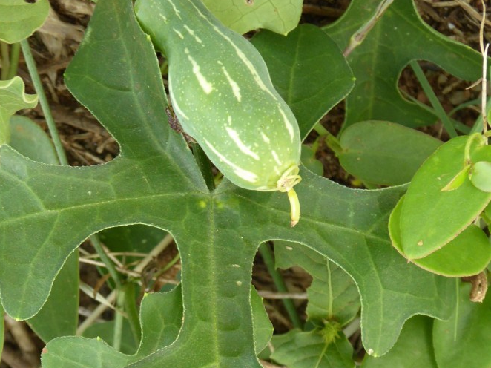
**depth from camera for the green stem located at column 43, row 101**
9.7 in

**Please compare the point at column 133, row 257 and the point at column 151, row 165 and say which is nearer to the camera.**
The point at column 151, row 165

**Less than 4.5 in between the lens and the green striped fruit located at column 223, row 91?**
No

